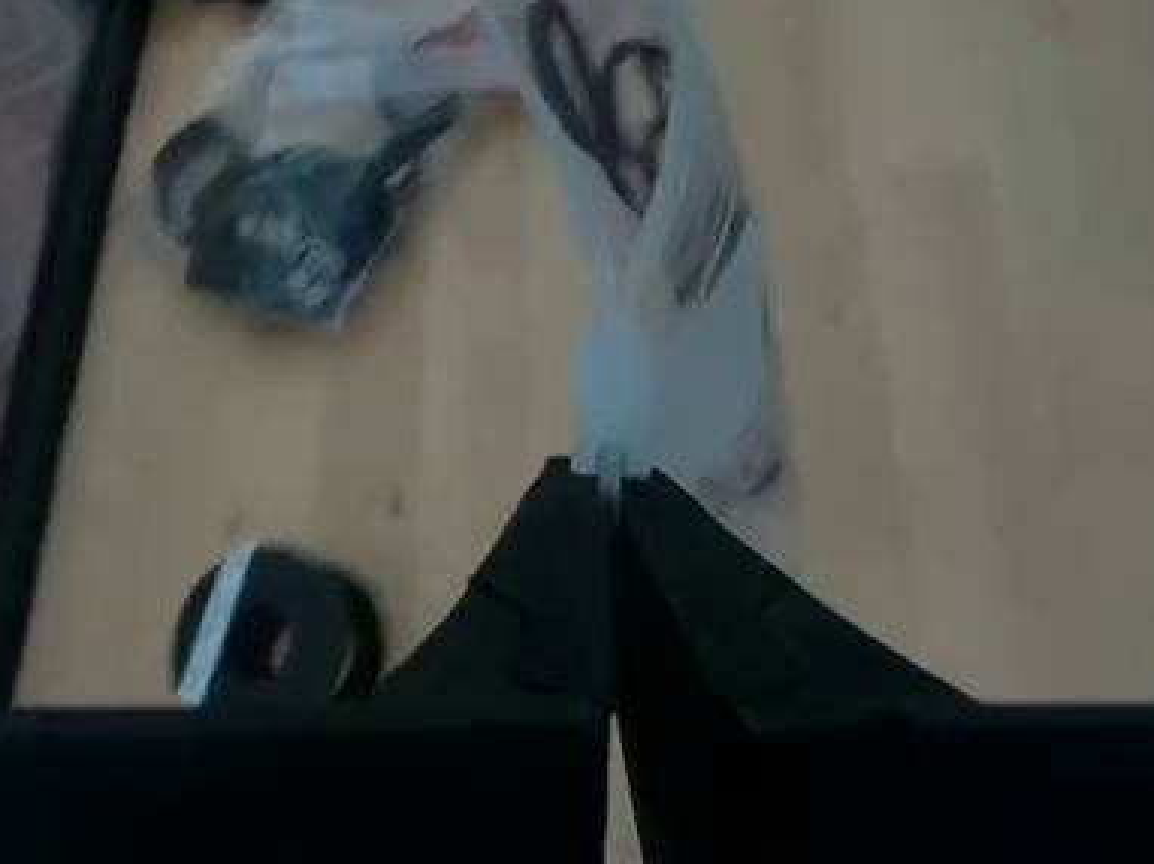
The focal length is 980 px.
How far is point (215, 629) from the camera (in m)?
0.335
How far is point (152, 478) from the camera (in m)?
0.408
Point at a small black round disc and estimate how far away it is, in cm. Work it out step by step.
Position in the image: (279, 632)
Opposite edges: (177, 626), (379, 616)
Size in pixels = √((379 - 177)² + (626 - 616)²) = 202 px
Actual size ≈ 7.0 cm
Distance = focal length × actual size / size in pixels = 980 × 7.0 / 202 = 34.0 cm
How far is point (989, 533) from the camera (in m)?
0.308
